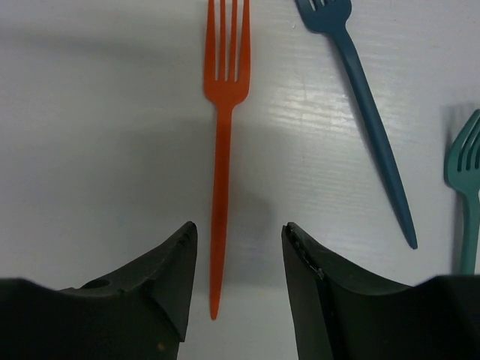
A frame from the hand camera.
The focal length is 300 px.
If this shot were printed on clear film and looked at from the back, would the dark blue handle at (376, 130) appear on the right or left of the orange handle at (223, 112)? Left.
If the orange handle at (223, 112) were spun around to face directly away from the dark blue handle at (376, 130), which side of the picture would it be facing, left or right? Left.
